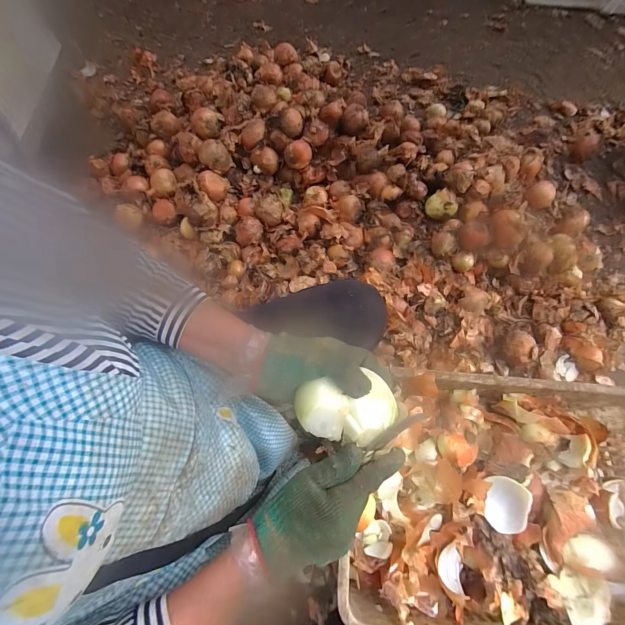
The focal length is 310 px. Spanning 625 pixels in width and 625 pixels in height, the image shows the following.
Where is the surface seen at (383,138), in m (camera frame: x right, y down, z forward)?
(0.269, -0.656, 1.175)

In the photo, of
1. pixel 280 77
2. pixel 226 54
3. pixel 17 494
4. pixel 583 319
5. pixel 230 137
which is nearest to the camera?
pixel 17 494

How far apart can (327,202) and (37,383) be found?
2.990 feet

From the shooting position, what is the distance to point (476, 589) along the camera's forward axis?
1.533 feet

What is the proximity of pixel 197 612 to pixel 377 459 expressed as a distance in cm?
19.5

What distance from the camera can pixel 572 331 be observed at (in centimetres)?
85.3

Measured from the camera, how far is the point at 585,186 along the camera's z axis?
3.685 feet

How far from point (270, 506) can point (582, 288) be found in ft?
3.366

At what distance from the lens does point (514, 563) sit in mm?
446

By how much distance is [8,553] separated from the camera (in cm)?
16.3

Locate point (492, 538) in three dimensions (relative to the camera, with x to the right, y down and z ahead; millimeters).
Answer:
(269, 337, 466)

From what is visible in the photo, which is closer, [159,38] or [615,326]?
[615,326]

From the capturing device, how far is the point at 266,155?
3.190ft

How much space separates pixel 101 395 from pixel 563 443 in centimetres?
65.4

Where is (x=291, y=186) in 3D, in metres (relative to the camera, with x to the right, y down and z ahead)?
(-0.068, -0.415, 1.027)

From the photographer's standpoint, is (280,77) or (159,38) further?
(159,38)

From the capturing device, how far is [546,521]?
465mm

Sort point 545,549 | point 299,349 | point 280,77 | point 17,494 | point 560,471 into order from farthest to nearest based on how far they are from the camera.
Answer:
point 280,77, point 560,471, point 545,549, point 299,349, point 17,494

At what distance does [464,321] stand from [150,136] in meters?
1.165

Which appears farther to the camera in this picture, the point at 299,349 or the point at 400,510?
the point at 400,510

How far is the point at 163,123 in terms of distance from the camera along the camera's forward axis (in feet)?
3.436

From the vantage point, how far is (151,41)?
60.58 inches
